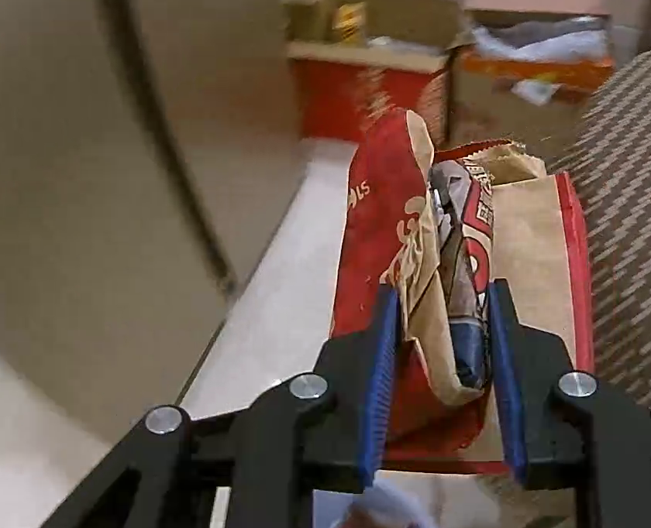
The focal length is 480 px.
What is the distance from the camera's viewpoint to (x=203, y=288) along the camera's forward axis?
0.974m

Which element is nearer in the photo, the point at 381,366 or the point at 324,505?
the point at 381,366

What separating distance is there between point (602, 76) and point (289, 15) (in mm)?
830

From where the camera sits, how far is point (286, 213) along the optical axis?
126.4 cm

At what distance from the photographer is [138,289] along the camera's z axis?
782 millimetres

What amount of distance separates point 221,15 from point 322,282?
621mm

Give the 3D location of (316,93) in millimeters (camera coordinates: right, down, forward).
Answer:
(-36, -480, 1305)

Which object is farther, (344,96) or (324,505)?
(344,96)

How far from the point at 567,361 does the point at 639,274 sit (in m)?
0.167

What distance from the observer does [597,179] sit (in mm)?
258

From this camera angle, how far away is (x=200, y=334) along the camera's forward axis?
0.997m

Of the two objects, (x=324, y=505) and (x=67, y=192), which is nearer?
(x=67, y=192)

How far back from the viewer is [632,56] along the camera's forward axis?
40.25 inches

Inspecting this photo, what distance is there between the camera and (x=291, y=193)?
49.48 inches

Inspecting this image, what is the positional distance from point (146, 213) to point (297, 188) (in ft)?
1.909

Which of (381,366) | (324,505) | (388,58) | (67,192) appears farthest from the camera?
(388,58)

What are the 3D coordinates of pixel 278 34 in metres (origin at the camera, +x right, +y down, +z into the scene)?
(-0.125, -0.506, 0.993)

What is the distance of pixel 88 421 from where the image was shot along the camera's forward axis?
27.71 inches

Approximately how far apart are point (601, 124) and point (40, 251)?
658mm

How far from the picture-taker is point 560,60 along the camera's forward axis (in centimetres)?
92.1

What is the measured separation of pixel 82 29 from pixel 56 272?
12.80 inches

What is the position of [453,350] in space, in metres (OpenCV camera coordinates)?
(0.031, 0.022, 0.116)

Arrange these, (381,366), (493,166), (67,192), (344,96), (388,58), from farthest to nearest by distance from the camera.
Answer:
(344,96) → (388,58) → (67,192) → (493,166) → (381,366)
